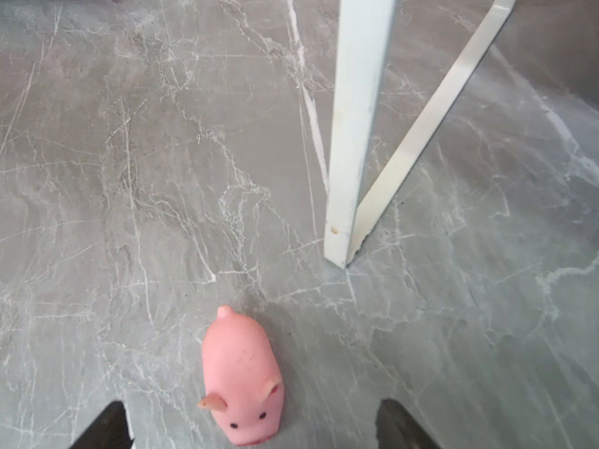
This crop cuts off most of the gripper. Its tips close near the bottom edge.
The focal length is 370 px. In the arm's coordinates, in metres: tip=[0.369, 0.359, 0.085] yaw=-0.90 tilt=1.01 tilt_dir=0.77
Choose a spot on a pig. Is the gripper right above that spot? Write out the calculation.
Pig: at (240, 363)
Where the gripper would land: (277, 429)
Error right in the picture ≈ -0.013 m
Error up in the picture ≈ 0.021 m
Picture right, in the arm's axes = (cos(yaw), sin(yaw)) = (cos(-0.90), sin(-0.90)) = (0.622, -0.783)
Picture up, in the arm's axes = (-sin(yaw), cos(yaw)) = (0.783, 0.622)
Move = error right * picture right + error up * picture up = -0.013 * (0.622, -0.783) + 0.021 * (0.783, 0.622) = (0.008, 0.023) m
New position = tip + move = (0.369, 0.359) + (0.008, 0.023) = (0.377, 0.382) m
Distance to move = sqrt(0.008^2 + 0.023^2) = 0.024 m
Lined up (within 0.02 m)? 0.024 >= 0.02, so no
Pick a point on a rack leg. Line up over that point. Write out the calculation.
Rack leg: at (355, 119)
Where the gripper would land: (277, 429)
Error right in the picture ≈ 0.032 m
Error up in the picture ≈ 0.066 m
Picture right, in the arm's axes = (cos(yaw), sin(yaw)) = (cos(-0.90), sin(-0.90)) = (0.622, -0.783)
Picture up, in the arm's axes = (-sin(yaw), cos(yaw)) = (0.783, 0.622)
Move = error right * picture right + error up * picture up = 0.032 * (0.622, -0.783) + 0.066 * (0.783, 0.622) = (0.072, 0.016) m
New position = tip + move = (0.369, 0.359) + (0.072, 0.016) = (0.441, 0.375) m
Distance to move = sqrt(0.072^2 + 0.016^2) = 0.074 m
Already lined up (within 0.02 m)? 0.074 >= 0.02, so no
